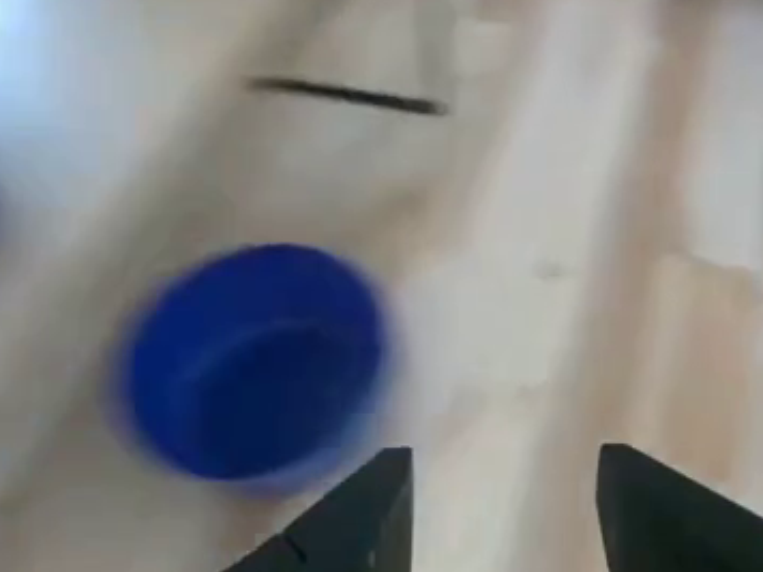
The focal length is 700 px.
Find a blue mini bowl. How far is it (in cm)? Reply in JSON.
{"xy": [256, 363], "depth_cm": 34.9}
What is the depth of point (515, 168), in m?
0.42
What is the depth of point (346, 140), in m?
0.44
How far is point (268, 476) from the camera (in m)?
0.30
